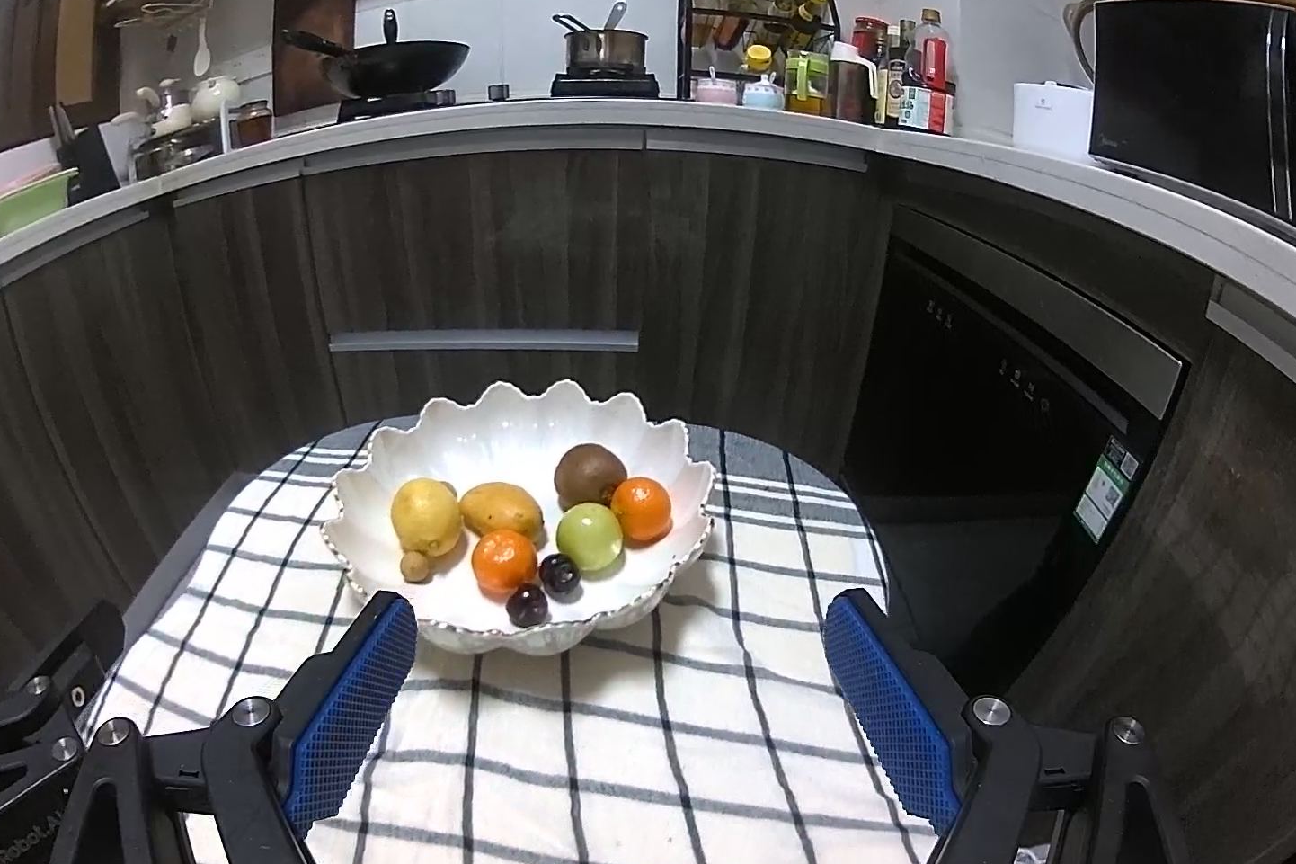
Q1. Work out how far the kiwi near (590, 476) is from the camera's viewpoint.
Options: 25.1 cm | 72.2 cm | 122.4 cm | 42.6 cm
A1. 42.6 cm

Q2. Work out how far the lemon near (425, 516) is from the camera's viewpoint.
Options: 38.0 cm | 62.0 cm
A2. 38.0 cm

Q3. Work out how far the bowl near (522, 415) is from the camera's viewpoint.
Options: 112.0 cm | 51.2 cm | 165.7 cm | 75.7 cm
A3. 51.2 cm

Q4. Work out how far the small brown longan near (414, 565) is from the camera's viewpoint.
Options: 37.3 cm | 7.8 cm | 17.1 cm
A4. 37.3 cm

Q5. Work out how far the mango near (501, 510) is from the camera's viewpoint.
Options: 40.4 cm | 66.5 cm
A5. 40.4 cm

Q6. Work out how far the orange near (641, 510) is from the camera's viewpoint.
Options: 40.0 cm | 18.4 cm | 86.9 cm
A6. 40.0 cm

